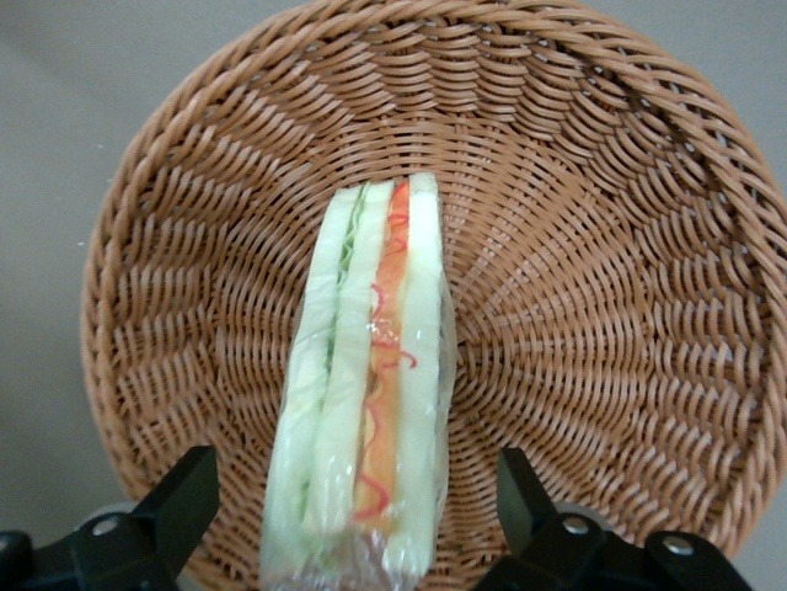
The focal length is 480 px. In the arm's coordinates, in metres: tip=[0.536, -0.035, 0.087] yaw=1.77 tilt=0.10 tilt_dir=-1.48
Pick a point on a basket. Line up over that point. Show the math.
Basket: pixel (590, 246)
Going straight down, the gripper lands at: (361, 454)
Error right in the picture ~ 0.095 m
Error up in the picture ~ 0.067 m
Picture right, in the arm's axes = (cos(yaw), sin(yaw)) = (cos(1.77), sin(1.77)) = (-0.198, 0.980)
Picture up, in the arm's axes = (-sin(yaw), cos(yaw)) = (-0.980, -0.198)
Move = error right * picture right + error up * picture up = 0.095 * (-0.198, 0.980) + 0.067 * (-0.980, -0.198) = (-0.084, 0.080) m
Target = tip + move = (0.536, -0.035) + (-0.084, 0.080) = (0.452, 0.045) m
Length of the move = sqrt((-0.084)**2 + 0.080**2) = 0.116 m
Lined up already (within 0.02 m)? 0.116 >= 0.02, so no
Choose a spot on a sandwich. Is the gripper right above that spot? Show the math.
Sandwich: pixel (369, 394)
Going straight down, the gripper lands at: (361, 454)
Error right in the picture ~ 0.005 m
Error up in the picture ~ 0.025 m
Picture right, in the arm's axes = (cos(yaw), sin(yaw)) = (cos(1.77), sin(1.77)) = (-0.198, 0.980)
Picture up, in the arm's axes = (-sin(yaw), cos(yaw)) = (-0.980, -0.198)
Move = error right * picture right + error up * picture up = 0.005 * (-0.198, 0.980) + 0.025 * (-0.980, -0.198) = (-0.025, 0.000) m
Target = tip + move = (0.536, -0.035) + (-0.025, 0.000) = (0.511, -0.035) m
Length of the move = sqrt((-0.025)**2 + 0.000**2) = 0.025 m
Lined up (within 0.02 m)? 0.025 >= 0.02, so no
